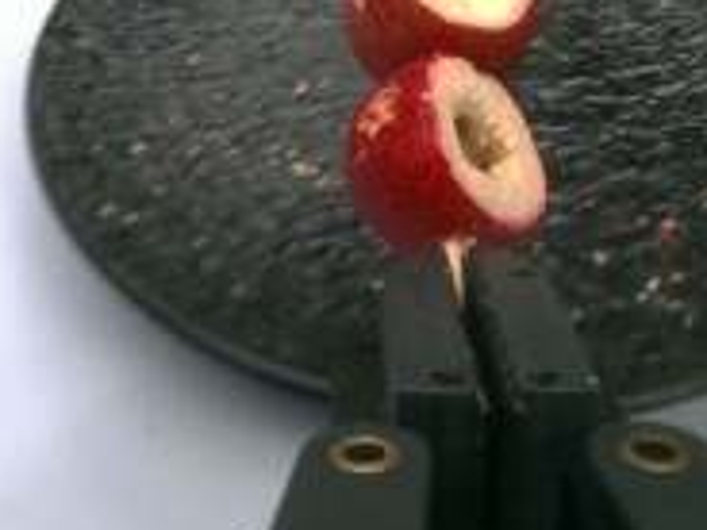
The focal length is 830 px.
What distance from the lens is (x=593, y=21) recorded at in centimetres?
23.4

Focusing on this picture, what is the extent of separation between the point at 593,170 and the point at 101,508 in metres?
0.132

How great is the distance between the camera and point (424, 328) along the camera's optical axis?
0.086 metres

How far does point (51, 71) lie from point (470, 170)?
132mm

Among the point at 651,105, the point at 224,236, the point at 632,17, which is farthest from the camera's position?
the point at 632,17

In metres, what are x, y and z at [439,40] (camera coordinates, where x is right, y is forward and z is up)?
(0.012, 0.111, 0.030)

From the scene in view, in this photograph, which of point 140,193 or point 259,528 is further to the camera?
point 140,193

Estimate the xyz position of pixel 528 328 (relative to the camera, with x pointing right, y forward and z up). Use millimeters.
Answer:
(18, 85, -6)

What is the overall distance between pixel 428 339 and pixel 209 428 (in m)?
0.094

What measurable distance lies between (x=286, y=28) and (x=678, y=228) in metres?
0.115

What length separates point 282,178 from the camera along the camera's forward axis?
0.634 feet

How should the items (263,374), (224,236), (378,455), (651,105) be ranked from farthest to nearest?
(651,105) → (224,236) → (263,374) → (378,455)

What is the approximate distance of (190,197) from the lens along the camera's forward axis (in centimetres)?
18.3

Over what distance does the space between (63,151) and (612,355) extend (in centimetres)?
12.1

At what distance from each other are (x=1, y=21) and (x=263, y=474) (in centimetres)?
16.8

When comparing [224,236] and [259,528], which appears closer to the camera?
[259,528]

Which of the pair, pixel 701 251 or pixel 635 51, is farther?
pixel 635 51

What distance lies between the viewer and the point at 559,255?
180mm

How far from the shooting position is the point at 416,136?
0.322ft

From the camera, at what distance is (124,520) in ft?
0.505

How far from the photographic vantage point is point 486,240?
10.3 centimetres

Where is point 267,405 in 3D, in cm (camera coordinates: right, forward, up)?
(-1.7, 16.9, -2.8)

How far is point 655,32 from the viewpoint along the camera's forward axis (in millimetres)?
228
